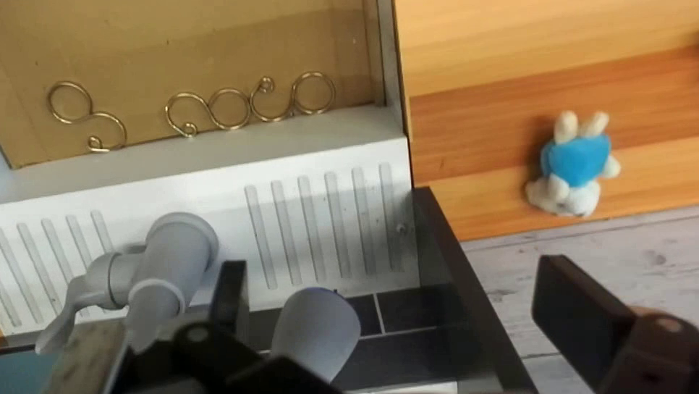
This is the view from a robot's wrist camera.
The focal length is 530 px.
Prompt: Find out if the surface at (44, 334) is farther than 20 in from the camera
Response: No.

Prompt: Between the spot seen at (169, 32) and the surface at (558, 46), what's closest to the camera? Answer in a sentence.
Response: The surface at (558, 46) is closer to the camera.

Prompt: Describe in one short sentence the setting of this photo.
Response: It looks like a miniature kitchen with a grey faucet and a white ridged panel, beside wood-grain surfaces.

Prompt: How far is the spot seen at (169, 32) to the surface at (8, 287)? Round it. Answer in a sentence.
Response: It's about 9 in.

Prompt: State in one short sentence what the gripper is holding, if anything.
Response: The gripper's jaws are apart and don't appear to be holding anything.

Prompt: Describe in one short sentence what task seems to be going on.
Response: The open gripper seems to be moving over a toy-like kitchen scene, but the exact task isn't clear.

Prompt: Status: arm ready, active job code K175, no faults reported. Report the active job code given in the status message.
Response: K175

